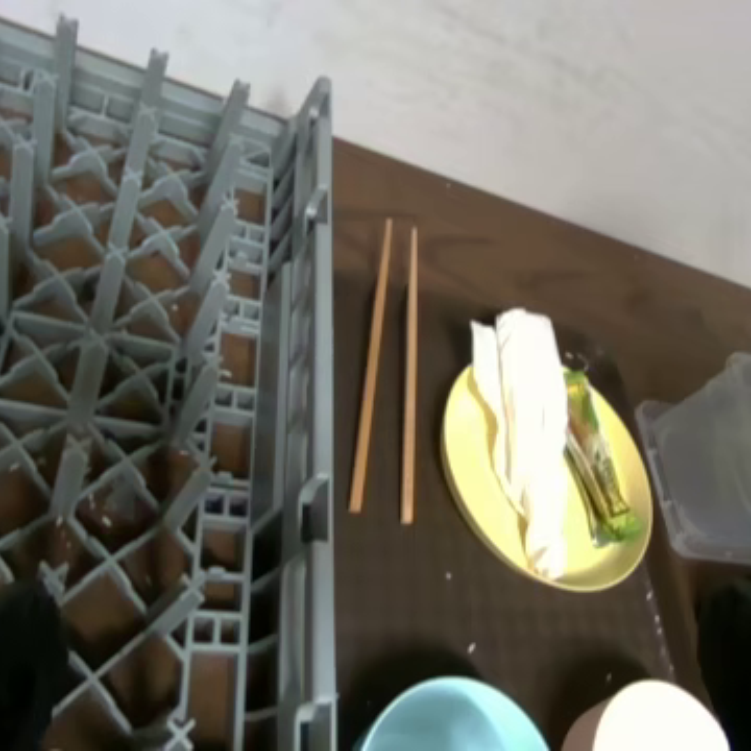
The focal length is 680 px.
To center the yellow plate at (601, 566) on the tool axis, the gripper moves 6.4 inches right and 10.3 inches down.
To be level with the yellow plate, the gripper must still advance 11.9 inches.
